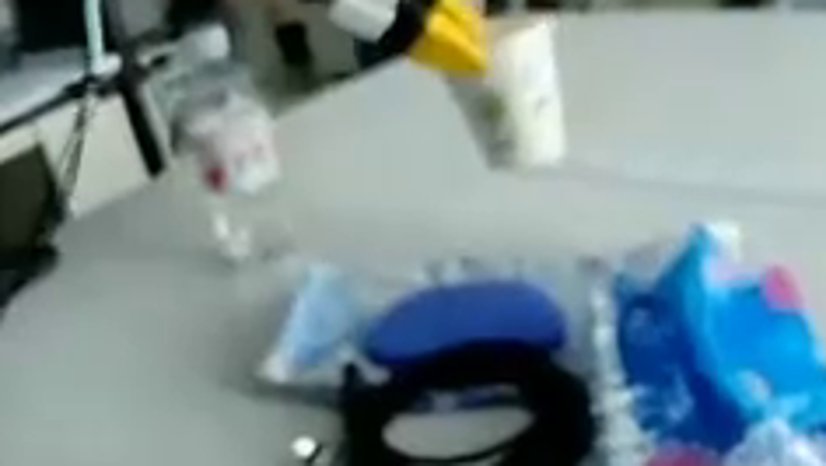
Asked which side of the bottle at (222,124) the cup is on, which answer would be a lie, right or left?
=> left
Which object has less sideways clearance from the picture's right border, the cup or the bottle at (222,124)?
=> the cup
